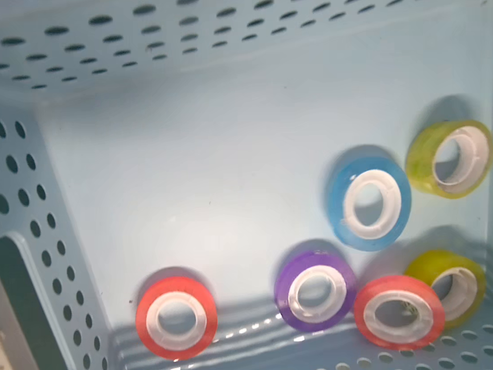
### Give me the width of the blue tape roll at pixel (367, 171), please. (Unit: m)
0.052

### What's the distance to the blue tape roll at pixel (367, 171) from the camera position (m)?
0.182

